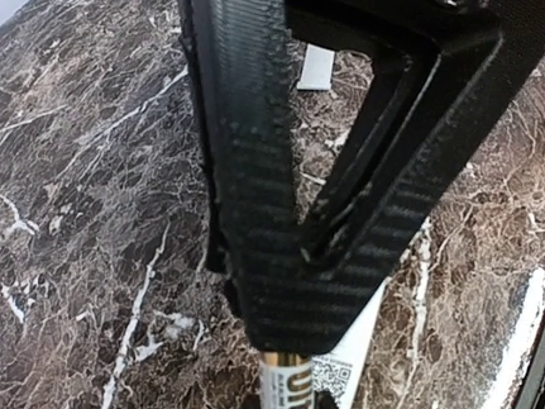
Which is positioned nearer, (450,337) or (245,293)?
(245,293)

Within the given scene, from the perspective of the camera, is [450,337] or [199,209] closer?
[450,337]

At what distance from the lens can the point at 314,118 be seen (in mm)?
315

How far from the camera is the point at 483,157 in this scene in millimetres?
274

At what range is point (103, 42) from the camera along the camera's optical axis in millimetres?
419

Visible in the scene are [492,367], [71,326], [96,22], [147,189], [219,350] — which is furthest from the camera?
[96,22]

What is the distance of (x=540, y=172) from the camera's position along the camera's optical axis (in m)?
0.260

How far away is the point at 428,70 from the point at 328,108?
253 mm

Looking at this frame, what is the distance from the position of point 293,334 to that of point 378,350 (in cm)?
17.9

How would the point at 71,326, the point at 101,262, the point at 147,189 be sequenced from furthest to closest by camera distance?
the point at 147,189
the point at 101,262
the point at 71,326

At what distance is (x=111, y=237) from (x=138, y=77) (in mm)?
162

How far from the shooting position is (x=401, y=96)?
2.92 inches

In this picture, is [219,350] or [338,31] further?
[219,350]

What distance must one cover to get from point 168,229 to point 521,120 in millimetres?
268

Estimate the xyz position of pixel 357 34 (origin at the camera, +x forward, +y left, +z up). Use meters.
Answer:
(0.081, -0.017, 0.034)

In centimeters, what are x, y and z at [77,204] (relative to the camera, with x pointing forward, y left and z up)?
(31.3, 15.1, -0.1)

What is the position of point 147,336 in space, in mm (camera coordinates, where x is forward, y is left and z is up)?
(253, 77, -82)

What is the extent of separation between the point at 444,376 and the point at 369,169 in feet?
0.622

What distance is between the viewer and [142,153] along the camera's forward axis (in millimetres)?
327

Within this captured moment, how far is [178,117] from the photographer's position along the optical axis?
0.340m

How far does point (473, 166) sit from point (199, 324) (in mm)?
205

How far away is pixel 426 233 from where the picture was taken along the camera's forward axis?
256 millimetres

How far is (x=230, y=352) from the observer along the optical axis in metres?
0.241
